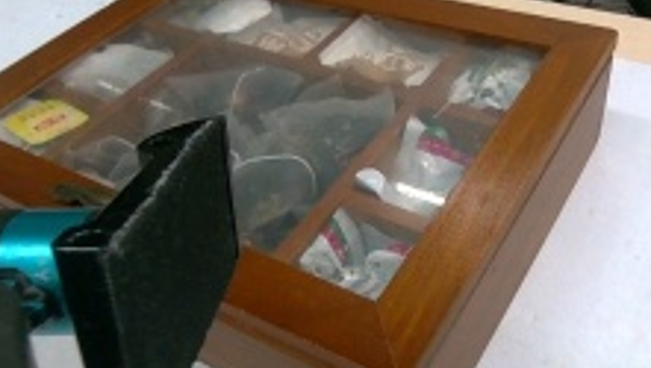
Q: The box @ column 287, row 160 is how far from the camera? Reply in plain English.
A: The box @ column 287, row 160 appears at a camera distance of 26.0 cm.
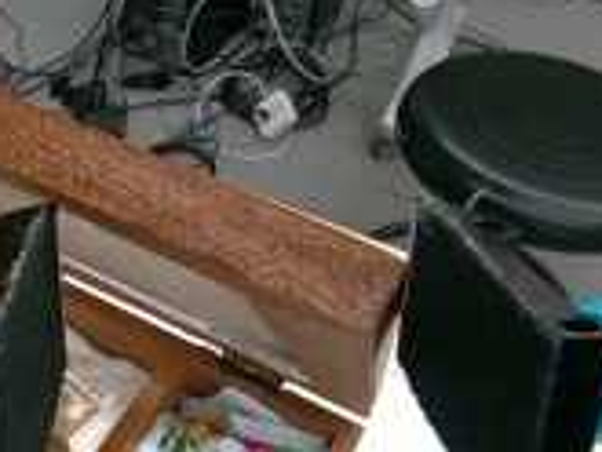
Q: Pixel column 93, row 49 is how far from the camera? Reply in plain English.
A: Pixel column 93, row 49 appears at a camera distance of 167.7 cm.
